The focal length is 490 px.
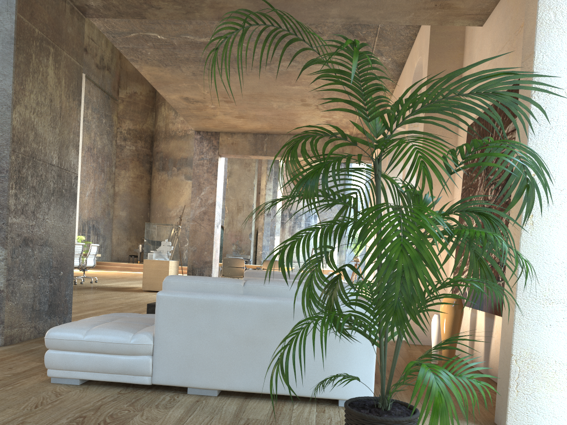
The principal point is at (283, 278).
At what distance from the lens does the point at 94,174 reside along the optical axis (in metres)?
23.6

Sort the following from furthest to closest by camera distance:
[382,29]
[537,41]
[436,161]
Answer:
1. [382,29]
2. [537,41]
3. [436,161]

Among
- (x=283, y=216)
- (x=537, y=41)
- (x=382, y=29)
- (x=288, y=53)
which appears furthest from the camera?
(x=283, y=216)

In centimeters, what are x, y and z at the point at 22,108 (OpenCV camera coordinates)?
(-221, -144, 413)

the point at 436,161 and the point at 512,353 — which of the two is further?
the point at 512,353

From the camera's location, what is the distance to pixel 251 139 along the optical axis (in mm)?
11547

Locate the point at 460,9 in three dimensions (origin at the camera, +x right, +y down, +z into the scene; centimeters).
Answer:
(162, -247, 447)

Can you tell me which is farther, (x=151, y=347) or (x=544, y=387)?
(x=151, y=347)

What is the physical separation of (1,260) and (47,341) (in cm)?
146

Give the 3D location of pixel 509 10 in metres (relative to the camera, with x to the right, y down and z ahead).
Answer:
(1.88, -2.22, 4.04)

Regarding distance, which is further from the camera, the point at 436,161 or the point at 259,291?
the point at 259,291

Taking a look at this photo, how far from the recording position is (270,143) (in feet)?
37.8

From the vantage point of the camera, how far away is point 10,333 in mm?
4152

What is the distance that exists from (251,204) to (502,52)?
1478 cm

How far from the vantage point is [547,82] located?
255 centimetres

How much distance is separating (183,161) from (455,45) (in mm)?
21405

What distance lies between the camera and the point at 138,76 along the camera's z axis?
26.2 metres

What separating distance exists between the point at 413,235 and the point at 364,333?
712 millimetres

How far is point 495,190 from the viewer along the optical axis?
3907mm

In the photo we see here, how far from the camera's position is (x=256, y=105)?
9479mm

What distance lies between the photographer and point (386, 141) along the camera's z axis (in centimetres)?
187

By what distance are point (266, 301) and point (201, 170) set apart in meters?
9.35

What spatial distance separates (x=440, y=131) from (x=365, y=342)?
11.5 ft
